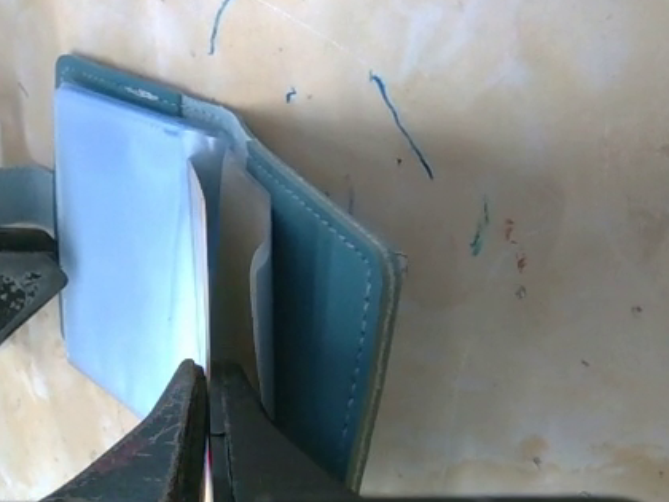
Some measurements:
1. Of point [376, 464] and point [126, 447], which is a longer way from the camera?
point [376, 464]
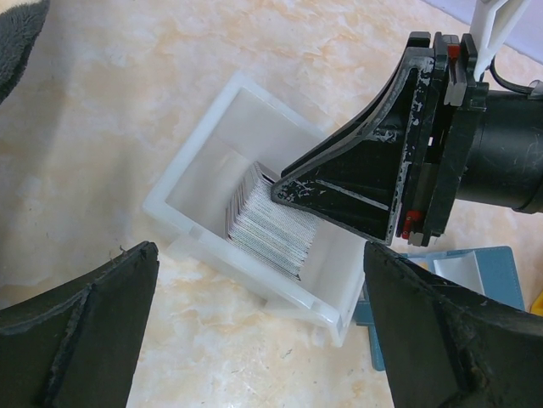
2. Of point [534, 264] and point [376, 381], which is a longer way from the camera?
point [534, 264]
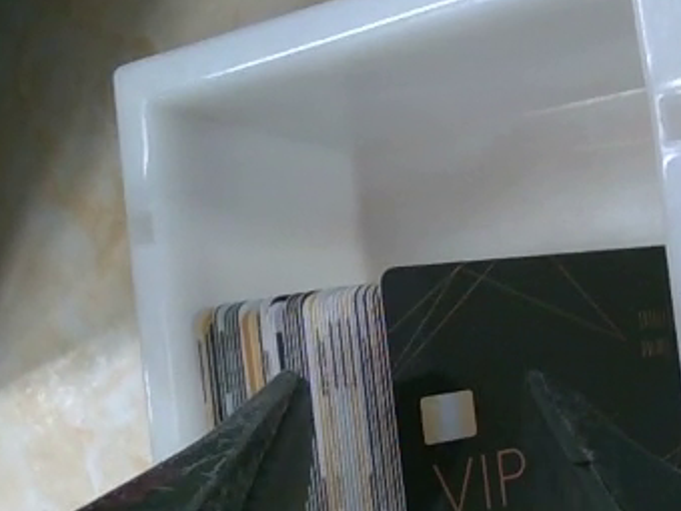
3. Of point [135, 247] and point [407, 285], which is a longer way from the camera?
point [135, 247]
